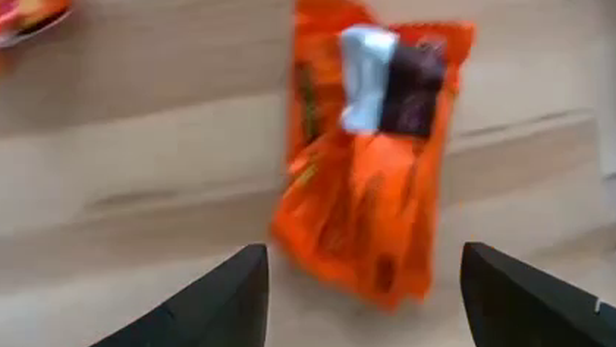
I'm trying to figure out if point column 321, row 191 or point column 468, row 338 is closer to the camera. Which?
Point column 321, row 191 is in front.
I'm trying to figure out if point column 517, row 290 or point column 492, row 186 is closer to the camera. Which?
Point column 517, row 290 is in front.
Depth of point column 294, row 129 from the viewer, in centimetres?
I'd estimate 13.7 centimetres.
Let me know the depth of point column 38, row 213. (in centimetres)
Maybe 14.2 centimetres.
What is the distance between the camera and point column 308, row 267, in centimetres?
About 13.3 centimetres.
